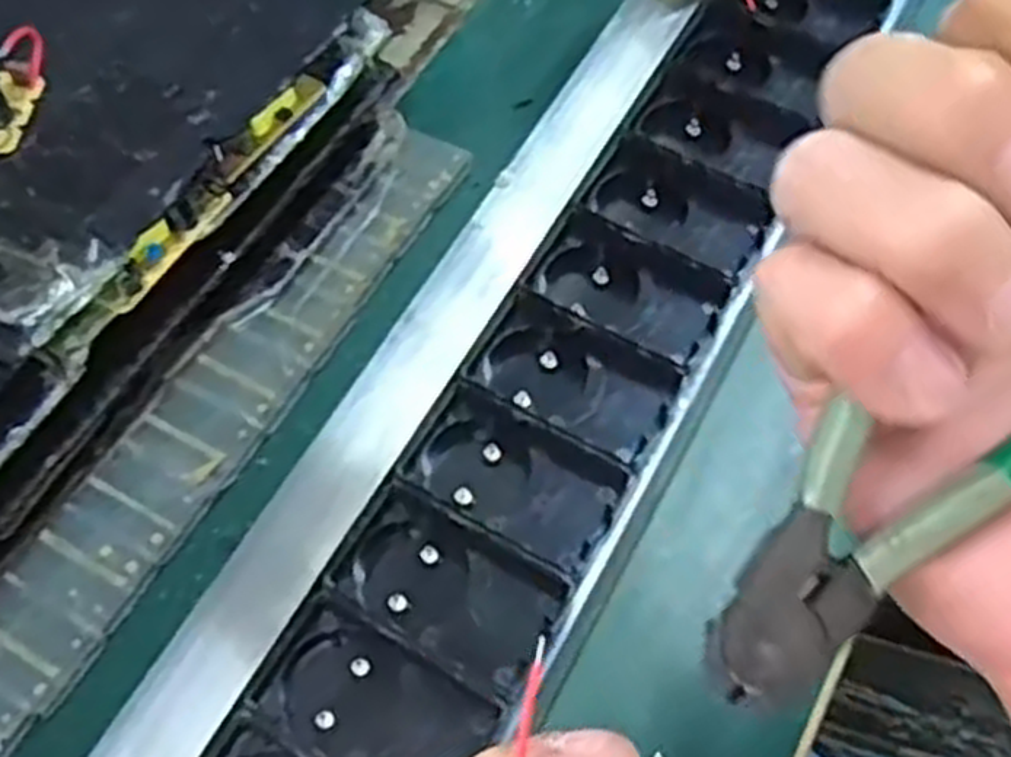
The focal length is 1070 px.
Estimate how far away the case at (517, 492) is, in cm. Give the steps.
Opposite edges: (431, 427), (607, 529)
True size ≈ 6.9 cm
Apparent size = sqrt((607 - 431)^2 + (529 - 427)^2) = 203 px
Depth = focal length * true size / apparent size = 1070 * 6.9 / 203 = 36.4 cm
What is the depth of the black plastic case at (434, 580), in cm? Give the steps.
Opposite edges: (361, 532), (535, 642)
True size ≈ 6.7 cm
Apparent size = sqrt((535 - 361)^2 + (642 - 532)^2) = 206 px
Depth = focal length * true size / apparent size = 1070 * 6.7 / 206 = 34.8 cm
